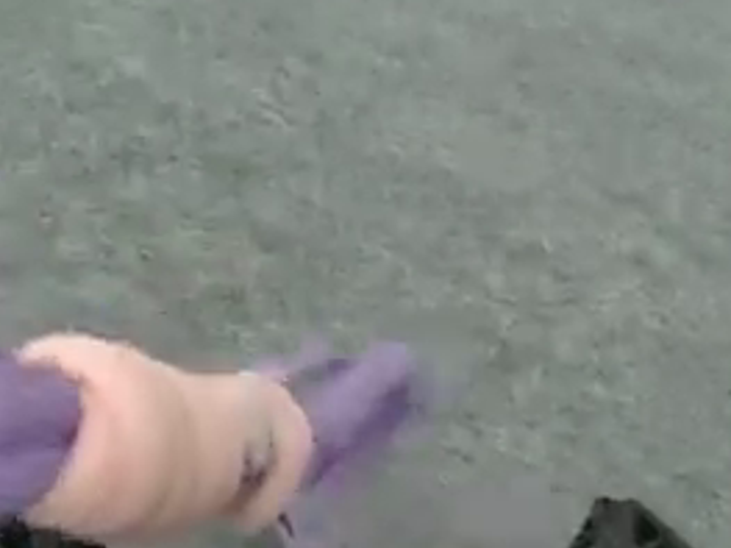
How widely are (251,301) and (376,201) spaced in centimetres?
5.9

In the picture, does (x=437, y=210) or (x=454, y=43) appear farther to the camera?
(x=454, y=43)

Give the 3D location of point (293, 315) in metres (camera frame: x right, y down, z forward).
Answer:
(-0.019, 0.011, 0.322)

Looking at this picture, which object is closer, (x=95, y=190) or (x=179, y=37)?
(x=95, y=190)

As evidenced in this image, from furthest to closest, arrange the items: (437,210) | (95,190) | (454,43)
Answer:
(454,43)
(437,210)
(95,190)

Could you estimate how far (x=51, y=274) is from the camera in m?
0.305

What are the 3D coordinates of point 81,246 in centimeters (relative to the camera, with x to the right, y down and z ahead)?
(-7.2, -0.7, 31.4)

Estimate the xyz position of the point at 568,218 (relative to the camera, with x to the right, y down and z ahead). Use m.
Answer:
(0.060, -0.017, 0.384)

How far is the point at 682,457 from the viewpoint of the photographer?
13.17 inches

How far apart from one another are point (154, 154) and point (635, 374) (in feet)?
0.472

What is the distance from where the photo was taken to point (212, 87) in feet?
1.222

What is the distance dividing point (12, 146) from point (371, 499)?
135mm

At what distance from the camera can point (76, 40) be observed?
366 mm

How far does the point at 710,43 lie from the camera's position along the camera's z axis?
478 millimetres

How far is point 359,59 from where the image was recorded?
1.326 ft

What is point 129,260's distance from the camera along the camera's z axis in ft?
1.037

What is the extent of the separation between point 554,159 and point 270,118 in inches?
3.63

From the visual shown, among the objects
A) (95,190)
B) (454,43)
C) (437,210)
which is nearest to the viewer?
(95,190)

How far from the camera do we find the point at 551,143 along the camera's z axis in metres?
0.407

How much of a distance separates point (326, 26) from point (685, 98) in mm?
129

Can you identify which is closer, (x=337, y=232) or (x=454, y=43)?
(x=337, y=232)

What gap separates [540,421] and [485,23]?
169 mm

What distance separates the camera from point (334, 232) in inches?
13.70
